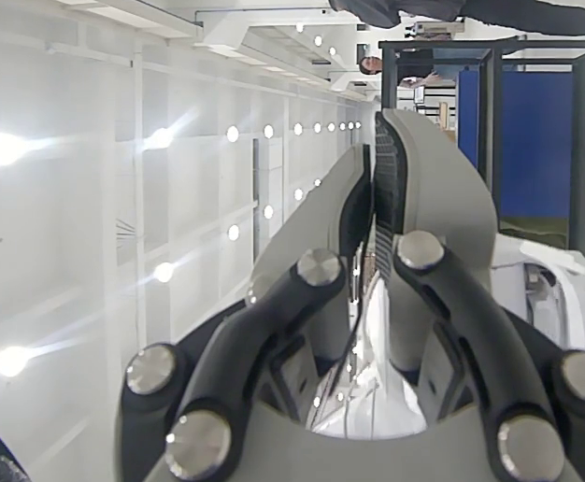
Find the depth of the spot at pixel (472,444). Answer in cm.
6.5
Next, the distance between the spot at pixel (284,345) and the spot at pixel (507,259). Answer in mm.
206
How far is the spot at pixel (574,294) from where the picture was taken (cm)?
22.4
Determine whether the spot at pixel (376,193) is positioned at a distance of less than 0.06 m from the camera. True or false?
false
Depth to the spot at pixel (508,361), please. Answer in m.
0.070
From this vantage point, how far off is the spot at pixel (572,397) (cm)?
6.9
